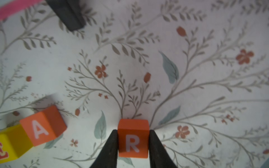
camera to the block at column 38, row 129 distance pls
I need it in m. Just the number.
0.094
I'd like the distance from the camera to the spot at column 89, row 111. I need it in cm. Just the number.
10.5
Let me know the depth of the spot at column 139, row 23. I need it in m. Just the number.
0.088
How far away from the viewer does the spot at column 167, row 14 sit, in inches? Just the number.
3.4
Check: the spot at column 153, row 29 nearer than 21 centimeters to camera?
yep
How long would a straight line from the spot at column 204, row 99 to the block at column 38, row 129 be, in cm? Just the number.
17.0
